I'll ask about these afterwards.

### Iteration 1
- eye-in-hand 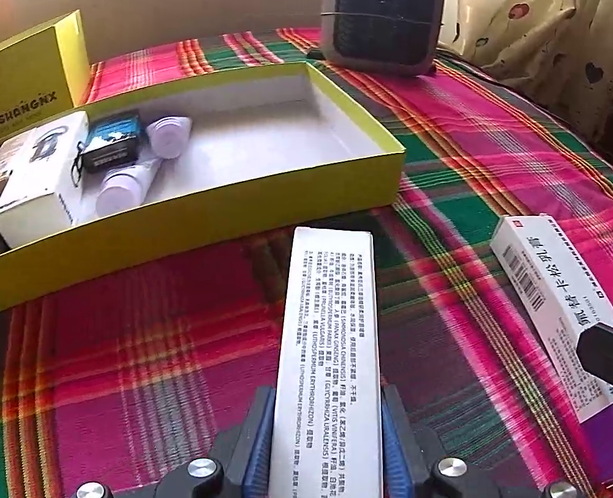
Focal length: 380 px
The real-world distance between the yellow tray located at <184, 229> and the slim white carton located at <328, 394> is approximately 3.9 inches.
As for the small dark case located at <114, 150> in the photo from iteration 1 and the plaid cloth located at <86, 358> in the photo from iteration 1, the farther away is the small dark case.
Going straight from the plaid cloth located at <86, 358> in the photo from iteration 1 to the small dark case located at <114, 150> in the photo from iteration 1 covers 5.3 inches.

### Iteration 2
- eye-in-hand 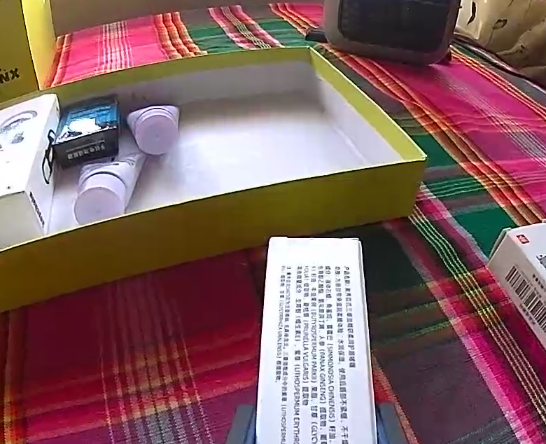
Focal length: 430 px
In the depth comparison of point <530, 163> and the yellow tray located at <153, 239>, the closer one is the yellow tray located at <153, 239>.
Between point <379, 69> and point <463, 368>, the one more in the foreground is point <463, 368>.
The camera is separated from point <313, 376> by 4.3 inches.
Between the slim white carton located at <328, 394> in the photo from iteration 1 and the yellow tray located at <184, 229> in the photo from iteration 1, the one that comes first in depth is the slim white carton.
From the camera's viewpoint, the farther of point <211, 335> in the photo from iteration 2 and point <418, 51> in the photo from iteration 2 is point <418, 51> in the photo from iteration 2.

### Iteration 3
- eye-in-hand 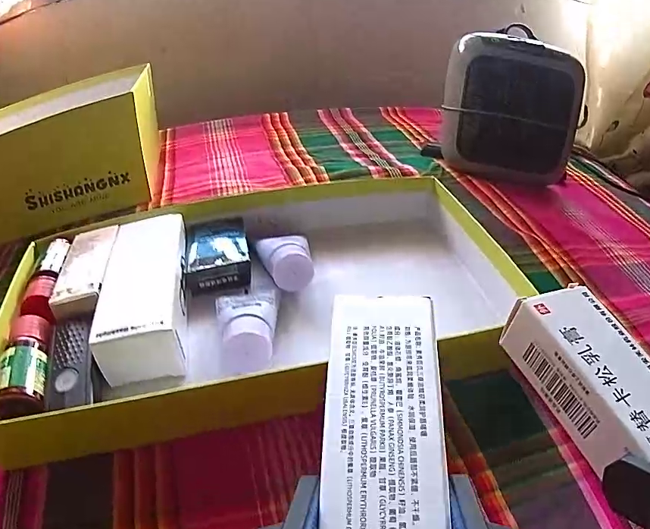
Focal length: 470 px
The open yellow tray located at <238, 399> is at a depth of 7.1 inches.
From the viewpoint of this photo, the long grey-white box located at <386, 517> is 3.7 inches away.
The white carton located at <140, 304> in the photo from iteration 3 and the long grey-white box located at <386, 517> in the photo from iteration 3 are 6.2 inches apart.
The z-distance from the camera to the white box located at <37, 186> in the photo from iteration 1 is 6.2 inches.
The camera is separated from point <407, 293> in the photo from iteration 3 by 10.3 inches.
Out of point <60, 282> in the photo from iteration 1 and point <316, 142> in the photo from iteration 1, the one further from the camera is point <316, 142> in the photo from iteration 1.
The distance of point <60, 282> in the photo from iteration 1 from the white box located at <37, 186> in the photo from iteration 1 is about 2.1 inches.
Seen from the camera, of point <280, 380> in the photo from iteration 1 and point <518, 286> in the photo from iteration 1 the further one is point <518, 286> in the photo from iteration 1.
